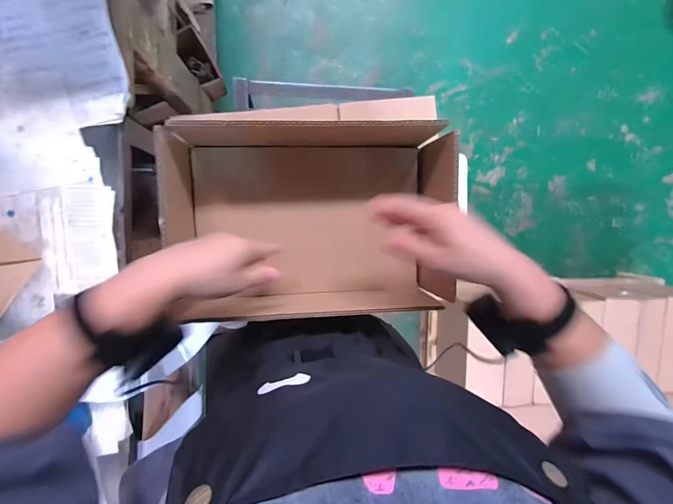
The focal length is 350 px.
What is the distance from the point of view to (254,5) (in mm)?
1215

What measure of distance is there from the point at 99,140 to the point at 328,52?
3.382 ft

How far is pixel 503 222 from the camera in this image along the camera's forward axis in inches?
55.13

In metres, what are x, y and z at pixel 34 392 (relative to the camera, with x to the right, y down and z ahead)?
(-0.207, 0.097, 0.239)

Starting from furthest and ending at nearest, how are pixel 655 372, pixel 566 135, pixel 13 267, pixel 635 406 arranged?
pixel 566 135 → pixel 655 372 → pixel 13 267 → pixel 635 406

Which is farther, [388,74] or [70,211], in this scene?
[388,74]

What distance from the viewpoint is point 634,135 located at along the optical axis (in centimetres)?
140.5

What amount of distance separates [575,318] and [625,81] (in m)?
1.542

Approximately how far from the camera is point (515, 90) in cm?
138.5

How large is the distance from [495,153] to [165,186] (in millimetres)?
1295

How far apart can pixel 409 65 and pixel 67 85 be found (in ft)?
3.669

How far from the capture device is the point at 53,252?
492mm

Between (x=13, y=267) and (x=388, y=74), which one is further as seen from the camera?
(x=388, y=74)

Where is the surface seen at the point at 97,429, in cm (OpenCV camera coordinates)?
(-35.4, 26.3, 51.5)

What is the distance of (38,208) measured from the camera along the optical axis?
0.483m

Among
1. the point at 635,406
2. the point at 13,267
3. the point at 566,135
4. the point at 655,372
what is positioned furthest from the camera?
the point at 566,135

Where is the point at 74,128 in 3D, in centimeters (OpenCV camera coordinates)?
(-35.8, -16.8, 47.4)

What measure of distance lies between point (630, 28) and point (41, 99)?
76.39 inches

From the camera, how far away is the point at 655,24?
1.354m

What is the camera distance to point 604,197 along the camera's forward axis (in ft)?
4.681

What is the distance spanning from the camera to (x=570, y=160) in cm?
139.1

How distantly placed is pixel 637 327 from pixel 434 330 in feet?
2.012

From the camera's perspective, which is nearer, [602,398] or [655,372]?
[602,398]
